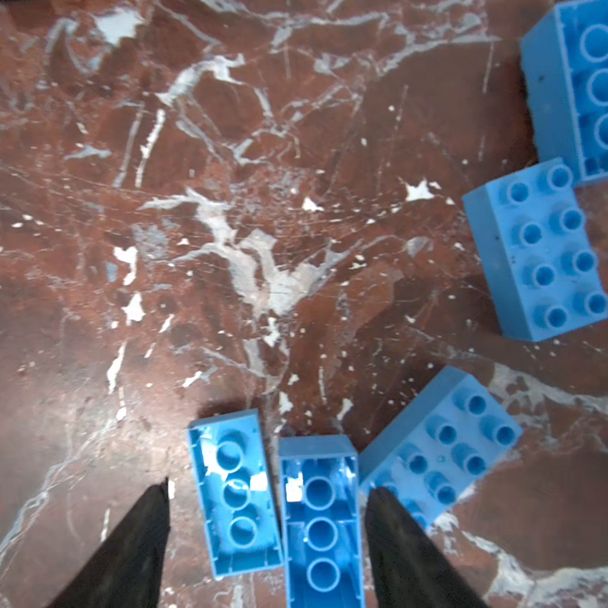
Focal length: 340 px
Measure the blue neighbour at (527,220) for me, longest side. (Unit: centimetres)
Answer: 6.2cm
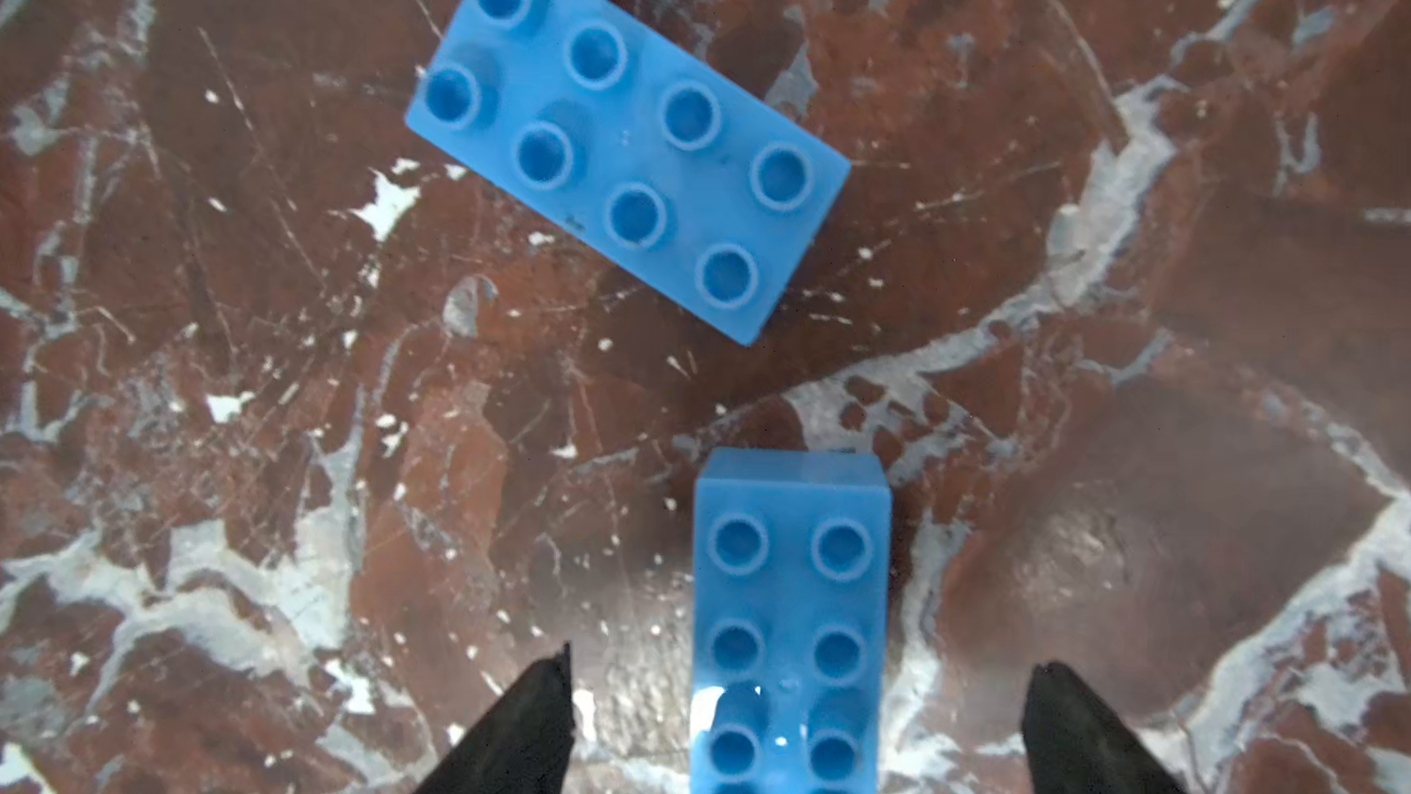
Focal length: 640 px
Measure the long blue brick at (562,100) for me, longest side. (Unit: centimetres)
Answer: 6.4cm
